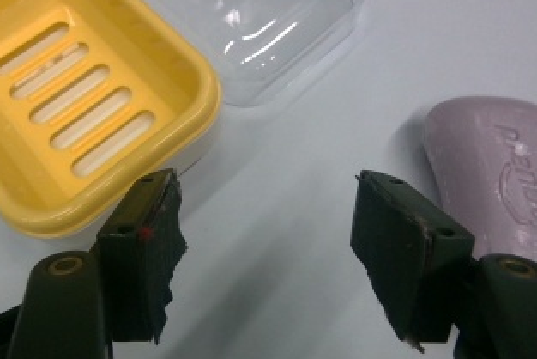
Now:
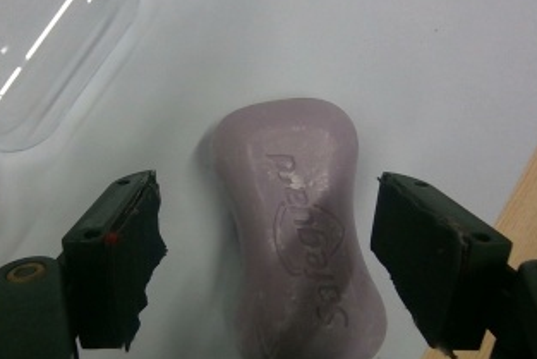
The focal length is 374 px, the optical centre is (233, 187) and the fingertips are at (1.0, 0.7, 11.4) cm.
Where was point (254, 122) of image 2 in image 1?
[479, 102]
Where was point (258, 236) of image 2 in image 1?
[482, 186]
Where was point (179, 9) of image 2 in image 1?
[390, 29]
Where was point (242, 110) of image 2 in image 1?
[461, 96]
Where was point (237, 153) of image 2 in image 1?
[464, 122]
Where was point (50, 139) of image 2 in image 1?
[271, 103]
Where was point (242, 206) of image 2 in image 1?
[464, 164]
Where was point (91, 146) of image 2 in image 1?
[305, 115]
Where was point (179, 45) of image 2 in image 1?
[387, 55]
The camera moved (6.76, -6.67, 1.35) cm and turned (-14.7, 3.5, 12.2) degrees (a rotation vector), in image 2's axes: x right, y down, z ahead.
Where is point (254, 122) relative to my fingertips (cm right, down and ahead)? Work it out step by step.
In image 1: (479, 102)
Lens distortion: small
With the camera's turn undone = (479, 102) rotated by (14.7, -3.5, -12.2) degrees = (438, -56)
Shift in x = 438 - 254 = 184 px
Pixels from centre = 438 - 233 = 205 px
Depth = (focal length * move right - pixels from centre * move ahead) / shift = (374 * 6.76 - 205 * 1.35) / 184 = (2528.24 - 276.75) / 184 = 2251.49 / 184 = 12.2 cm
Right of the camera = (x - centre x) * depth / focal length = (254 - 233) * 12.2 / 374 = 0.7 cm
Down from the camera = (y - centre y) * depth / focal length = (122 - 187) * 12.2 / 374 = -2.1 cm
Offset = (right, down, depth) - fingertips = (0.7, -2.1, 12.2) - (1.0, 0.7, 11.4) = (-0.3, -2.8, 0.8) cm
If I closed now, would that point be between the fingertips? no
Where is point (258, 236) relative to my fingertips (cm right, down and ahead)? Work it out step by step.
In image 1: (482, 186)
Lens distortion: small
With the camera's turn undone = (482, 186) rotated by (14.7, -3.5, -12.2) degrees = (446, 38)
Shift in y = 38 - 236 = -198 px
Pixels from centre = 38 - 187 = -149 px
Depth = (focal length * move down - pixels from centre * move ahead) / shift = (374 * (-6.67) - (-149) * 1.35) / (-198) = (-2494.58 - (-201.15)) / (-198) = -2293.43 / (-198) = 11.6 cm
Right of the camera = (x - centre x) * depth / focal length = (258 - 233) * 11.6 / 374 = 0.8 cm
Down from the camera = (y - centre y) * depth / focal length = (236 - 187) * 11.6 / 374 = 1.5 cm
Offset = (right, down, depth) - fingertips = (0.8, 1.5, 11.6) - (1.0, 0.7, 11.4) = (-0.2, 0.8, 0.2) cm
If I closed now, would that point be between the fingertips? yes
